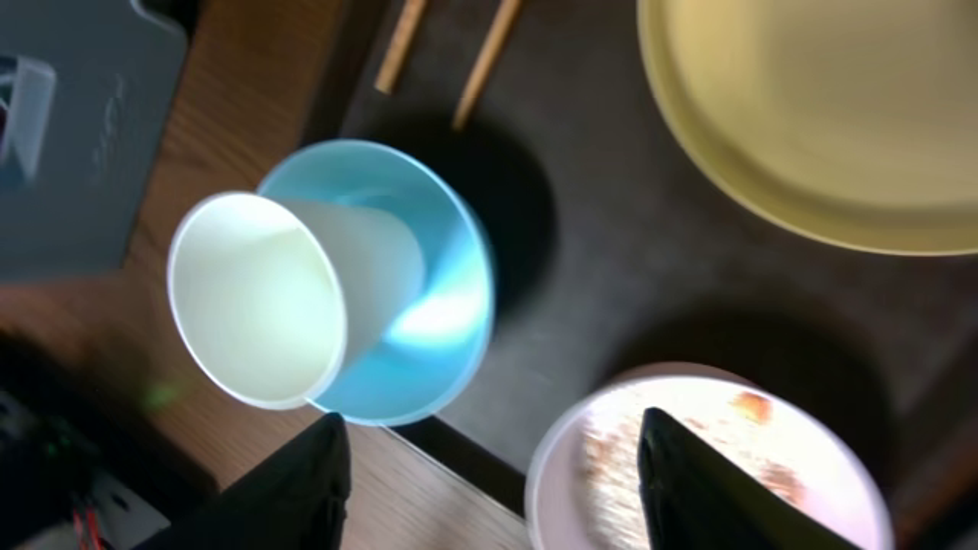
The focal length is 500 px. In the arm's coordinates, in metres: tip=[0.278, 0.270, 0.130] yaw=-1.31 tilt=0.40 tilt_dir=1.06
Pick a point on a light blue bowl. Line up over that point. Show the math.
Light blue bowl: at (405, 379)
Where the gripper would land: (574, 306)
Gap right in the picture ≈ -0.075 m
Gap up in the picture ≈ -0.035 m
Picture right, in the arm's axes = (cos(yaw), sin(yaw)) = (cos(-1.31), sin(-1.31)) = (0.258, -0.966)
Picture up, in the arm's axes = (-sin(yaw), cos(yaw)) = (0.966, 0.258)
Move = gap right * picture right + gap up * picture up = -0.075 * (0.258, -0.966) + (-0.035) * (0.966, 0.258) = (-0.053, 0.063) m
Goal = tip + move = (0.278, 0.270) + (-0.053, 0.063) = (0.225, 0.333) m
Length of the move = sqrt((-0.053)^2 + 0.063^2) = 0.082 m
Lined up to begin with (within 0.02 m)? 0.082 >= 0.02, so no
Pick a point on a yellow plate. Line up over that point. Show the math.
Yellow plate: at (914, 226)
Where the gripper would land: (574, 306)
Gap right in the picture ≈ 0.120 m
Gap up in the picture ≈ 0.039 m
Picture right, in the arm's axes = (cos(yaw), sin(yaw)) = (cos(-1.31), sin(-1.31)) = (0.258, -0.966)
Picture up, in the arm's axes = (-sin(yaw), cos(yaw)) = (0.966, 0.258)
Move = gap right * picture right + gap up * picture up = 0.120 * (0.258, -0.966) + 0.039 * (0.966, 0.258) = (0.069, -0.106) m
Goal = tip + move = (0.278, 0.270) + (0.069, -0.106) = (0.347, 0.164) m
Length of the move = sqrt(0.069^2 + (-0.106)^2) = 0.126 m
Lined up to begin with (within 0.02 m)? 0.126 >= 0.02, so no
